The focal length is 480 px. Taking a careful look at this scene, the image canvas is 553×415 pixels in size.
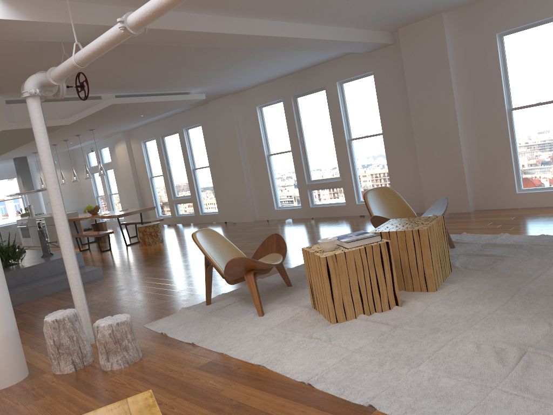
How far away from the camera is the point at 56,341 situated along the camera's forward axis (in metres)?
3.50

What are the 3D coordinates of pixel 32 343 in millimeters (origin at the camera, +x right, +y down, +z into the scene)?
(-2258, 1255, 4426)

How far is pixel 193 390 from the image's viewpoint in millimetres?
2868

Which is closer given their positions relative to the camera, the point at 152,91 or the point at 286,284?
the point at 286,284

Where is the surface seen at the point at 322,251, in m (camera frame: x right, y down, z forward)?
(0.35, 0.33, 3.62)

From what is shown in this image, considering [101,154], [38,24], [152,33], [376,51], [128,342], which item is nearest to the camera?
[128,342]

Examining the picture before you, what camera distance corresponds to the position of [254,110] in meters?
9.72

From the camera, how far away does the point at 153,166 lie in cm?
1310

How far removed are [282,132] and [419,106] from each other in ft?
10.1

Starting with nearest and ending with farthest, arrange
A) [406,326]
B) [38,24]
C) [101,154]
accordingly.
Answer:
[406,326] < [38,24] < [101,154]

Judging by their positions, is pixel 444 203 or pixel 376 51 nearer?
pixel 444 203

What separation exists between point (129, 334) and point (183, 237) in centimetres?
637

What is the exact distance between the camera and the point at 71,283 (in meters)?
4.01

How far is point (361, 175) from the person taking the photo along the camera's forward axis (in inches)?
327

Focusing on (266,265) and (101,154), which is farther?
(101,154)

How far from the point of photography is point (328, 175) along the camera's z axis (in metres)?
8.83

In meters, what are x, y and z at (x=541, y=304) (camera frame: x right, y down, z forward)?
(1.76, 0.64, 3.18)

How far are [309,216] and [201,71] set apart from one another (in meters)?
3.56

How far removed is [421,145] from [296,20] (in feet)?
9.21

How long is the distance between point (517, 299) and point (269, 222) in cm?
654

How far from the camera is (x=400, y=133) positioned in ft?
24.7

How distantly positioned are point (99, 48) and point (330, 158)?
19.2ft

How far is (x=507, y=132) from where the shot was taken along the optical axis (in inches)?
253
